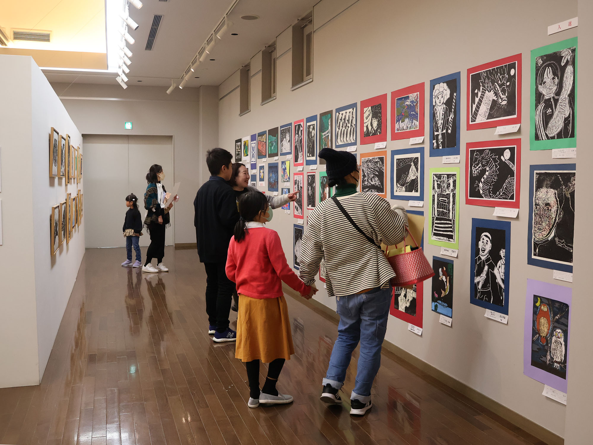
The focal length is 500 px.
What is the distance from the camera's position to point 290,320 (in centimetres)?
585

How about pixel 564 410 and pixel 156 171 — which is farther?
pixel 156 171

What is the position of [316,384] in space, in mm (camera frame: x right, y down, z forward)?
(150, 1228, 3824)

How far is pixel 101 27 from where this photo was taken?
9.23m

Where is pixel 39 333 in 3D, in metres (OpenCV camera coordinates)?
(-1.99, 0.86, 3.90)

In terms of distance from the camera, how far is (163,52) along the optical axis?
29.5ft

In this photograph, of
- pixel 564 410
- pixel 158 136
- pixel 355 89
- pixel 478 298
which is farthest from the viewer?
pixel 158 136

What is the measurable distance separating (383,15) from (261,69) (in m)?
4.12

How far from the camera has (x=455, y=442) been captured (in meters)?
2.91

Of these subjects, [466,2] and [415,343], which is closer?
[466,2]

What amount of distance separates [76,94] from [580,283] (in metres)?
12.1

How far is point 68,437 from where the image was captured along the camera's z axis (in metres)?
3.00

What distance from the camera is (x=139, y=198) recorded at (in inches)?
490

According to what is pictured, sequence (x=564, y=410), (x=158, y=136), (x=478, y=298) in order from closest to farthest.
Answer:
(x=564, y=410)
(x=478, y=298)
(x=158, y=136)

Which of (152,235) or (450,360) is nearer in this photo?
(450,360)

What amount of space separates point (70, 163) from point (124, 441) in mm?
5130

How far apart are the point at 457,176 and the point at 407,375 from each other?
162cm

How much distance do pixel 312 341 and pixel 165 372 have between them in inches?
58.5

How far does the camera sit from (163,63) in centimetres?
984

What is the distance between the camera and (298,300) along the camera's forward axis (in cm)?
695

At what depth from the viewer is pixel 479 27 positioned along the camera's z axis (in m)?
3.42

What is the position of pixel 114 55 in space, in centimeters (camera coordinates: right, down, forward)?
(-371, -341, 1027)

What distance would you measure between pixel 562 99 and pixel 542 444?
6.41ft
